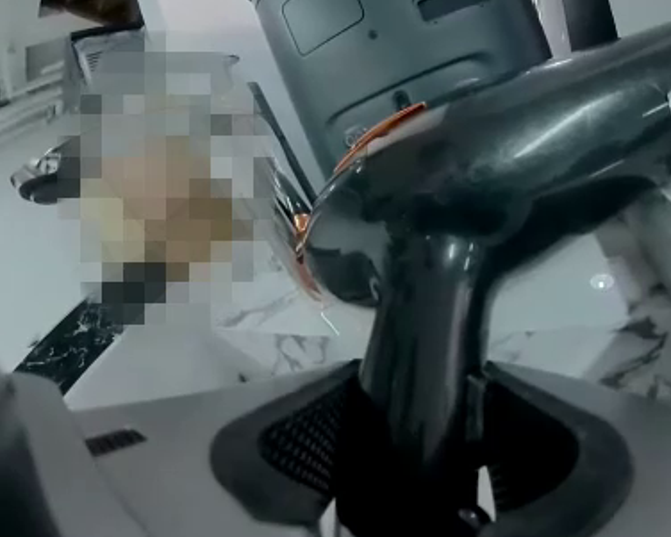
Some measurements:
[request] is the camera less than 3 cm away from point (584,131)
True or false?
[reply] false
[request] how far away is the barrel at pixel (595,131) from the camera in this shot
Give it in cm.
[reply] 5.5
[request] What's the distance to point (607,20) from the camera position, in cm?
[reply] 22.5
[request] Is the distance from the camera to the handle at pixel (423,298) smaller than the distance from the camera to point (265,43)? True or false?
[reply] true
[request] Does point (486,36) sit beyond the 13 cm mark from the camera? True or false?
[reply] true
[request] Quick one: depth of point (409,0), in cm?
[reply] 29.1
